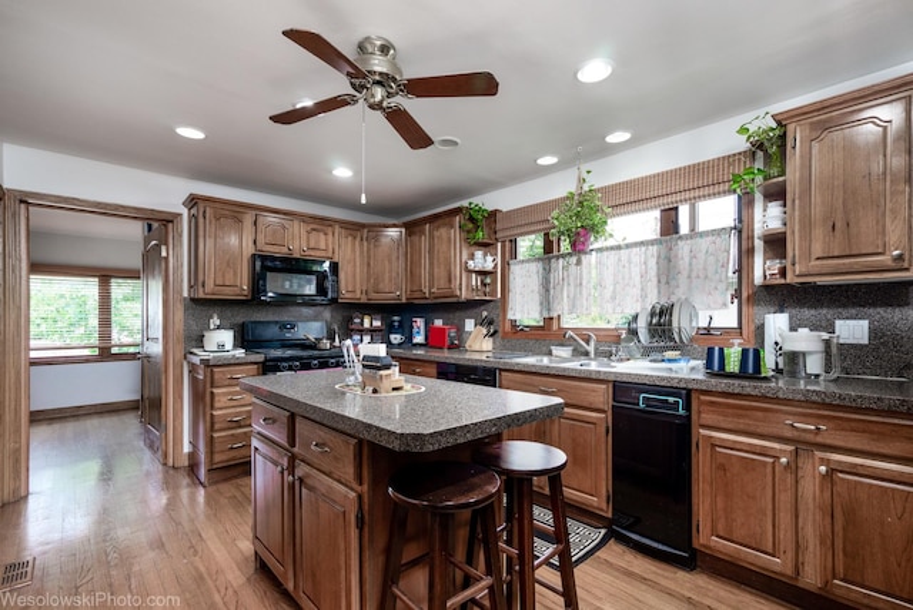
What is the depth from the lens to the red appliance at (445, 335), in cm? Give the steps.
Edges: (427, 336), (458, 336)
Physical size across the line of sight ≈ 30.5 cm
Apparent size = 458 - 427 = 31 px
Focal length ≈ 420 px
Distance = focal length * physical size / apparent size = 420 * 30.5 / 31 = 413.2 cm
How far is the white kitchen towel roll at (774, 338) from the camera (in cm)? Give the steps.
Edges: (776, 312), (776, 371)
Physical size across the line of sight ≈ 30.3 cm
Apparent size = 371 - 312 = 59 px
Distance = focal length * physical size / apparent size = 420 * 30.3 / 59 = 215.7 cm
